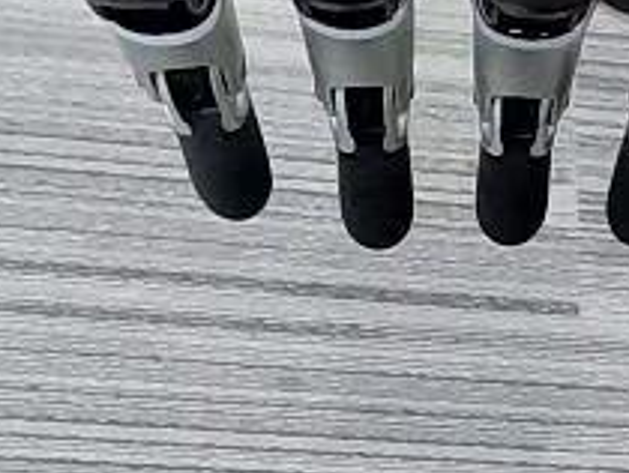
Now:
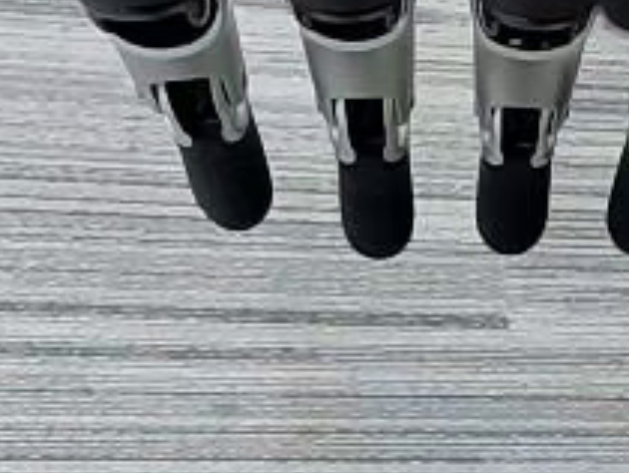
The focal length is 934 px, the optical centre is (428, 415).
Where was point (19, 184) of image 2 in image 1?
[96, 146]
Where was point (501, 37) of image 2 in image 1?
on the gripper
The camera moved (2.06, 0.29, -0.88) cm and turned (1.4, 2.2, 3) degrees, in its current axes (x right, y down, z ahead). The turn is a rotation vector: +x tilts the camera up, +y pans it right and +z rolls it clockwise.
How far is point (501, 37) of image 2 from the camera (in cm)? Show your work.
Same point in image 1: it moves with the camera, so can't triangulate
Depth ≈ 15.3 cm
